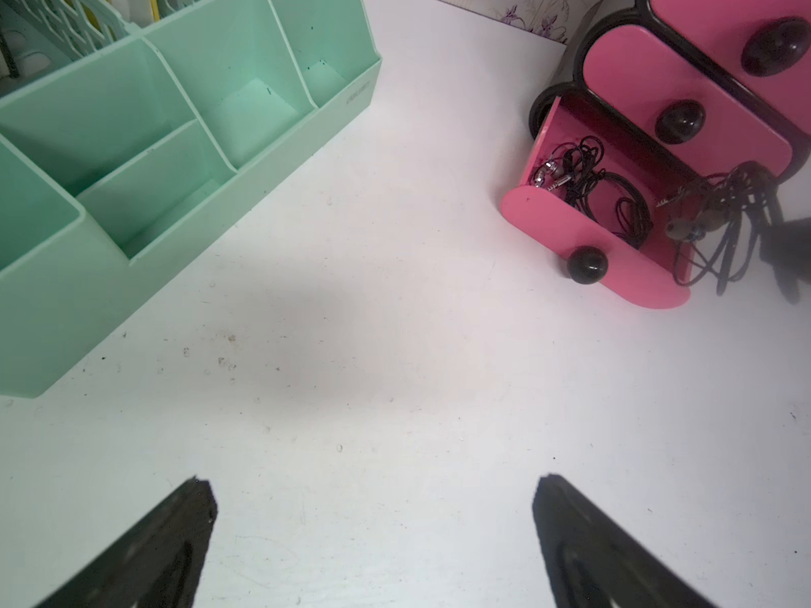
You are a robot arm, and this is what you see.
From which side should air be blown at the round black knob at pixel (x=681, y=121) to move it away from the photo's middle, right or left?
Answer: Left
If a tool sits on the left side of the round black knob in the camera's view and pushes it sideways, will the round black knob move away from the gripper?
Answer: Yes
